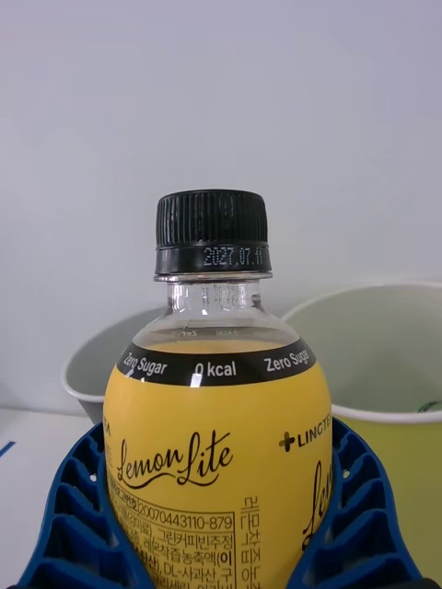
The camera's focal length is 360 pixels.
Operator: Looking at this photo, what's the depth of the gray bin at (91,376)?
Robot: Depth: 405 mm.
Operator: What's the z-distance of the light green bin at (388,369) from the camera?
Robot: It's roughly 393 mm from the lens.
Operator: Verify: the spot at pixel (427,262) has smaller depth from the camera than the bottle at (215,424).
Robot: No
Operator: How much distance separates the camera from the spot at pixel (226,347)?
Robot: The spot at pixel (226,347) sits about 92 mm away.
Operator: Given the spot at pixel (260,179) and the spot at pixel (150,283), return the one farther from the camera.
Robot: The spot at pixel (150,283).
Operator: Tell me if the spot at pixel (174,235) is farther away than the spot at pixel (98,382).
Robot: No
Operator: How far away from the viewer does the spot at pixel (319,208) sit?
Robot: 355 mm, roughly.
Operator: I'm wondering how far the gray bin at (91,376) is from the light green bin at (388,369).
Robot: Roughly 329 mm in a straight line.
